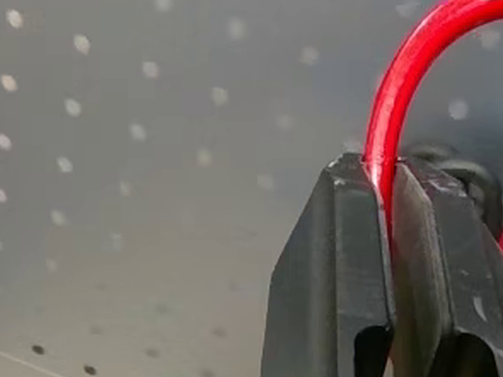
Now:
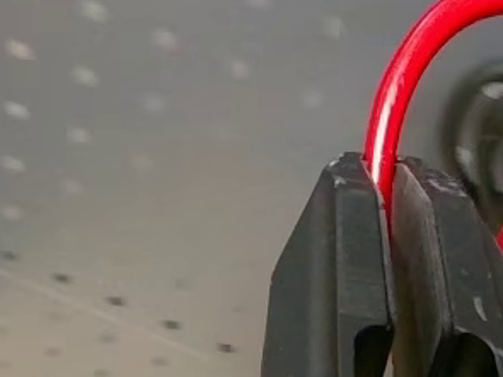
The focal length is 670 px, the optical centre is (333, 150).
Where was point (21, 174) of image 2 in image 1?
[1, 252]
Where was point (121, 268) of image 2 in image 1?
[96, 339]
